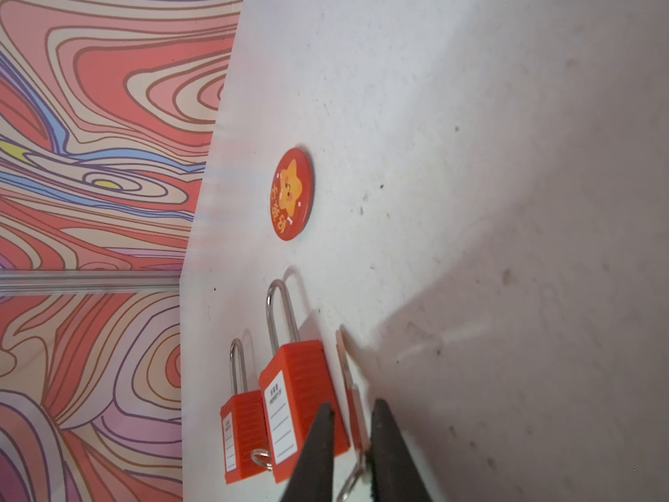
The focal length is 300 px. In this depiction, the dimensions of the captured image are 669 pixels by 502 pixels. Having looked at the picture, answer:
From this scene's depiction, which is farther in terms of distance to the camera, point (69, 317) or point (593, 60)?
point (69, 317)

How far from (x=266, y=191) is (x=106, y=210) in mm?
479

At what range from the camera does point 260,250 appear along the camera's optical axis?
0.229 m

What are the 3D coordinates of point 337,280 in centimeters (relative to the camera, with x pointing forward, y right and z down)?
(13.6, 0.1, 1.2)

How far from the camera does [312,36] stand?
0.166 metres

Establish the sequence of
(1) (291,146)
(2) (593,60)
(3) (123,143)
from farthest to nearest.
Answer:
(3) (123,143)
(1) (291,146)
(2) (593,60)

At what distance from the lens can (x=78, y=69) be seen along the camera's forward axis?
367 millimetres

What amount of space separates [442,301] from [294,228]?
0.326 feet

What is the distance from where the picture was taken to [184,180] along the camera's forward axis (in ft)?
1.735

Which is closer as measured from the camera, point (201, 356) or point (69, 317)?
point (201, 356)

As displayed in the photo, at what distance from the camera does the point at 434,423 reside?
0.292 ft

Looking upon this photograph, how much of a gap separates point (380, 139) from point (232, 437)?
0.638ft

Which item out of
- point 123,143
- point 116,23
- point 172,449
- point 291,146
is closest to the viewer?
point 291,146

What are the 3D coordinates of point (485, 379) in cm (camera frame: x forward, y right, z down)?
(7.6, 3.8, 3.0)

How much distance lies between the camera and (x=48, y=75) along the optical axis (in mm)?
367

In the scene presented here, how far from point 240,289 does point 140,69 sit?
309 millimetres

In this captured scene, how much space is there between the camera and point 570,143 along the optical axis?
0.061m

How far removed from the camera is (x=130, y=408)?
61.2 centimetres

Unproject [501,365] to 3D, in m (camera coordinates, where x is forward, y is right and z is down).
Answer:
(0.072, 0.041, 0.026)

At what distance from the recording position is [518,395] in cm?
6.9

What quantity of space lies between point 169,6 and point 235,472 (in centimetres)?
42.3

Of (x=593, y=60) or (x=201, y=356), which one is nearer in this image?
(x=593, y=60)

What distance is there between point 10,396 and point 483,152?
80.0cm
